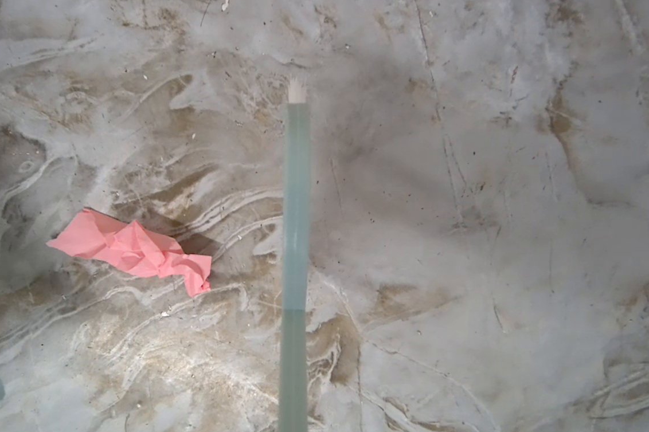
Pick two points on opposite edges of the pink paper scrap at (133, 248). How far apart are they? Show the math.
Real size ≈ 8.8 cm
Endpoints: (68, 226), (209, 274)
Apparent size = √((209 − 68)² + (274 − 226)²) = 149 px
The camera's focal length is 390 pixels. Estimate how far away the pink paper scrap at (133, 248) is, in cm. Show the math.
Distance = focal length × real size / apparent size = 390 × 8.8 / 149 = 23.0 cm
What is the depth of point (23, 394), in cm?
24.4
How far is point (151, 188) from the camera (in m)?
0.232
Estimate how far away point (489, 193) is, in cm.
24.5
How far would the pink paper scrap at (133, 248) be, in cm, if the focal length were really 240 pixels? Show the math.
Distance = focal length × real size / apparent size = 240 × 8.8 / 149 = 14.2 cm
